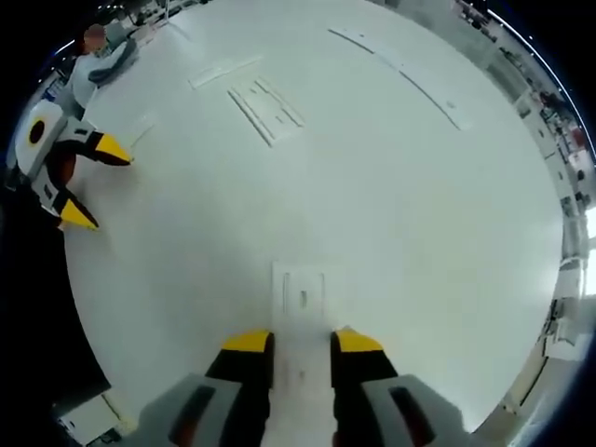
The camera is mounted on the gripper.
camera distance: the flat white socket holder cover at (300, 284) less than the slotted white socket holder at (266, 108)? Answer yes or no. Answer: Yes.
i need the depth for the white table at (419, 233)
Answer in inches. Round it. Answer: 6in.
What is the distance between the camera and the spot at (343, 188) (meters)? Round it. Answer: 0.14m.
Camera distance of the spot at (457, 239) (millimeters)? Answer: 140mm.
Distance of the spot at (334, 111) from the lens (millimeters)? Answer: 158mm.
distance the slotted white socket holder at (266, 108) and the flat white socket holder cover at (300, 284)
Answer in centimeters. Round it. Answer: 16cm.
